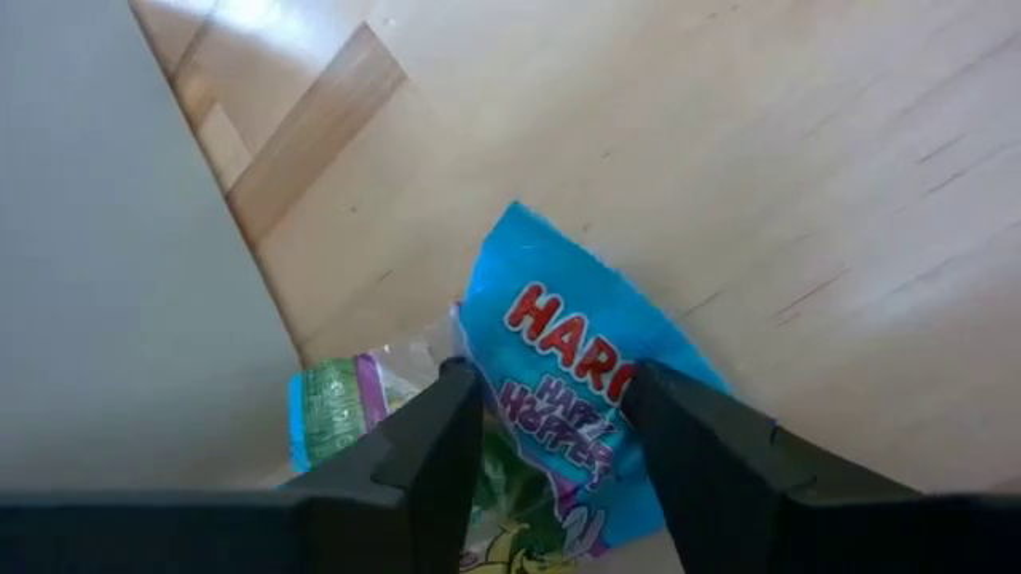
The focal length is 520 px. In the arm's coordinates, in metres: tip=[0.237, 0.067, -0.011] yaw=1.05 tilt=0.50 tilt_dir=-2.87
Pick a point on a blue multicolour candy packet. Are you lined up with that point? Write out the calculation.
Blue multicolour candy packet: pixel (583, 375)
Going straight down, the gripper lands at: (562, 381)
Error right in the picture ≈ 0.007 m
Error up in the picture ≈ 0.003 m
Picture right, in the arm's axes = (cos(yaw), sin(yaw)) = (cos(1.05), sin(1.05)) = (0.498, 0.867)
Picture up, in the arm's axes = (-sin(yaw), cos(yaw)) = (-0.867, 0.498)
Move = error right × picture right + error up × picture up = 0.007 × (0.498, 0.867) + 0.003 × (-0.867, 0.498) = (0.001, 0.008) m
Target = tip + move = (0.237, 0.067) + (0.001, 0.008) = (0.238, 0.075) m
Distance to move = √(0.001² + 0.008²) = 0.008 m
Lined up (within 0.02 m)? 0.008 < 0.02, so yes
